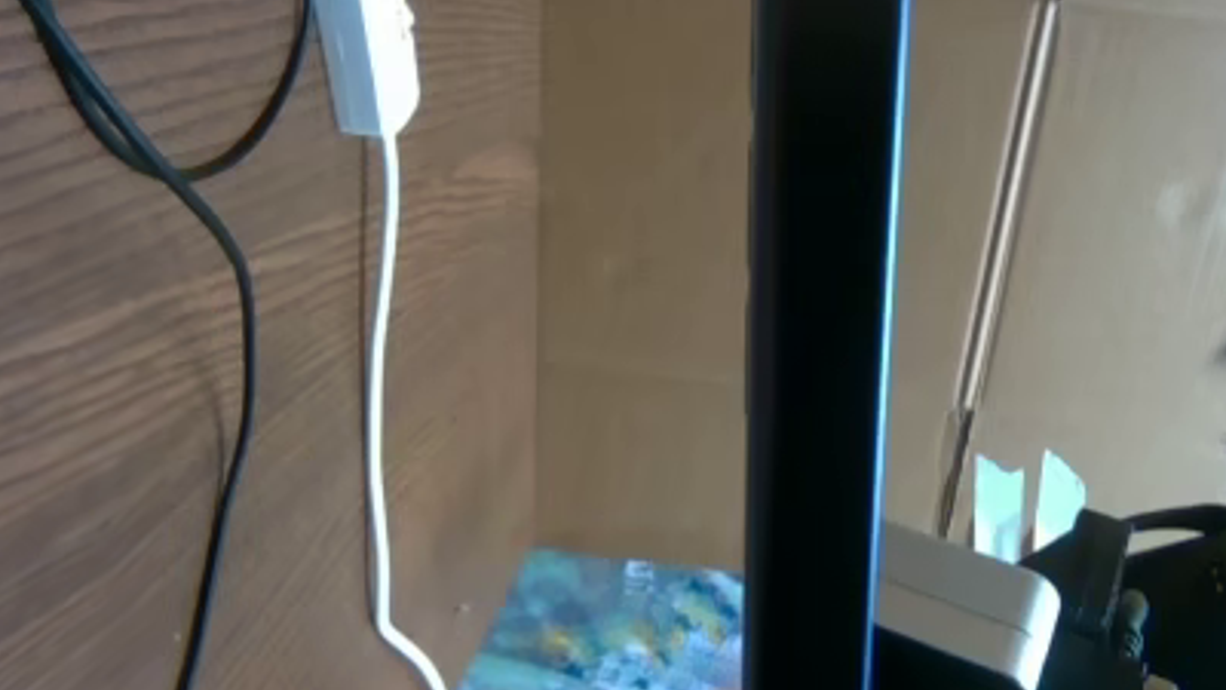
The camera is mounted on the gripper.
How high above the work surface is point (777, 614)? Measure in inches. ~9 in.
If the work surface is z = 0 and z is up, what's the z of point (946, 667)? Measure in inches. ~10 in.
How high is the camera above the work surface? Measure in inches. ~9 in.
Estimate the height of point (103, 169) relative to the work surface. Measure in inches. ~0 in.
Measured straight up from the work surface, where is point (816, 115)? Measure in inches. ~9 in.
